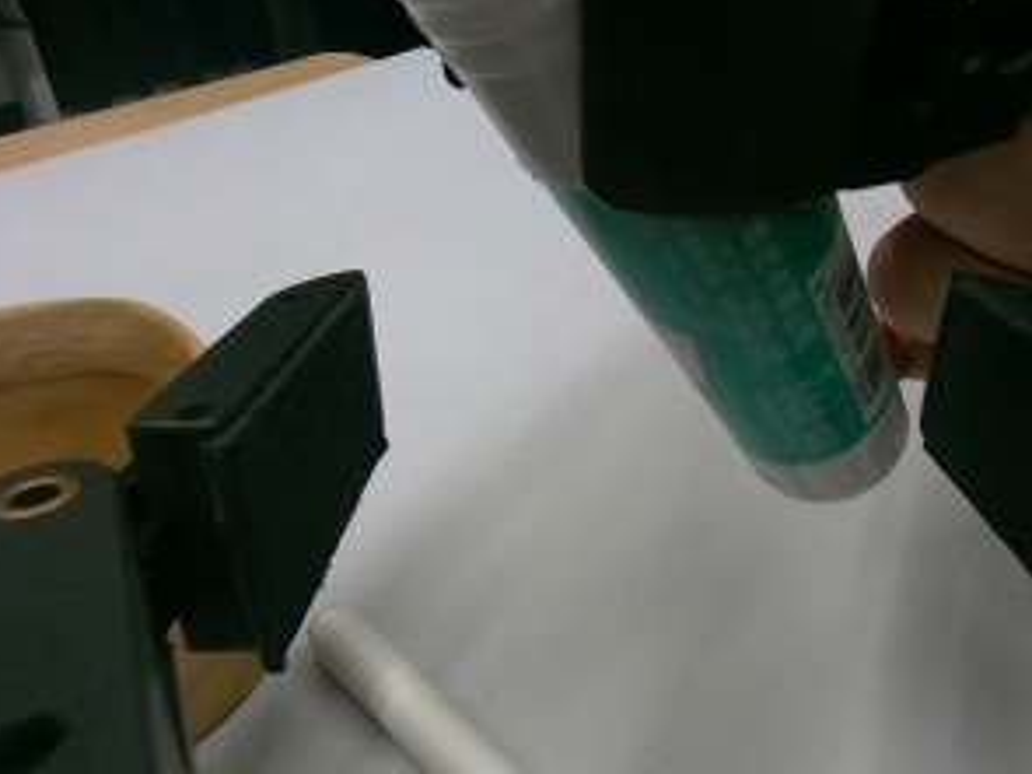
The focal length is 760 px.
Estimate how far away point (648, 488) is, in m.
0.234
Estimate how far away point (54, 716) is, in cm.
5.4
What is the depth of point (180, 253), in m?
0.325
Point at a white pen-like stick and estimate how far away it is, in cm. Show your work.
Position in the image: (428, 730)
Edges: (386, 726), (427, 683)
Size in the image = sqrt((427 - 386)^2 + (726 - 683)^2) = 59 px
Actual size ≈ 1.2 cm
Depth = focal length * actual size / size in the image = 760 * 1.2 / 59 = 15.5 cm
